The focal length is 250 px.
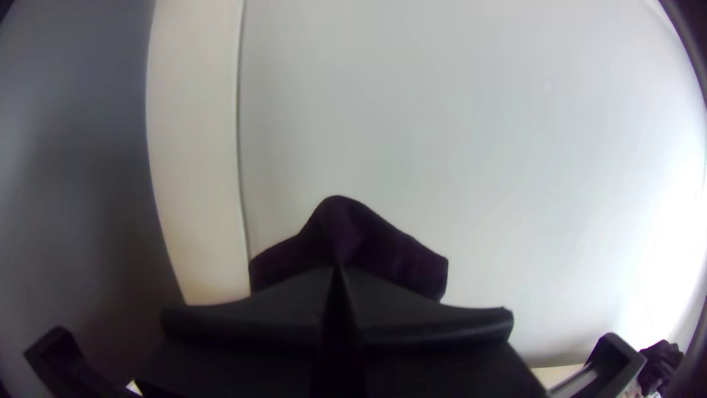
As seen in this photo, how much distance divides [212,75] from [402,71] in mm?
465

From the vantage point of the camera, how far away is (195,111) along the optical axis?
58.8cm

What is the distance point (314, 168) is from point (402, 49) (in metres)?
0.321

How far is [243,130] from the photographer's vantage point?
574 millimetres

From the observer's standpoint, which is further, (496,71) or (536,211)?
(536,211)

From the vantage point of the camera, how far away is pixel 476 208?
1.598 ft

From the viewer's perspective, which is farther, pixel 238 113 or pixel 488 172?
pixel 238 113

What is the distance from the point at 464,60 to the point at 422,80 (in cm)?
10.0

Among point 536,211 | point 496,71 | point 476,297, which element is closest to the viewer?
point 496,71

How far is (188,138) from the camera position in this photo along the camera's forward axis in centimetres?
62.9

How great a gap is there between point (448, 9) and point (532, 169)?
1.227 feet

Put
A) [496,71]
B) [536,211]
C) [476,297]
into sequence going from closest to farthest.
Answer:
[496,71]
[536,211]
[476,297]

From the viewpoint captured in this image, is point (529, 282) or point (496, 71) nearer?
point (496, 71)

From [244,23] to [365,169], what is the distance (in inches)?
18.19

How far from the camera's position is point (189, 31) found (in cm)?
50.4

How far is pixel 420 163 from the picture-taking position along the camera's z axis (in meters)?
0.494

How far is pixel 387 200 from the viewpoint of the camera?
1.774 feet

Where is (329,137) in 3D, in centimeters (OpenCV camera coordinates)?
(-1.3, -14.2, 53.0)

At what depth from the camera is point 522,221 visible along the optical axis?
459mm

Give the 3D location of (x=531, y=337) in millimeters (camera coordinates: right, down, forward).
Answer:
(618, 423, 538)

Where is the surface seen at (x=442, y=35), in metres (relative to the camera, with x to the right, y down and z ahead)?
(0.211, -0.332, 0.386)

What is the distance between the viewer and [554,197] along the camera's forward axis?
0.411m

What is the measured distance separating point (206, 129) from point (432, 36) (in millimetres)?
588
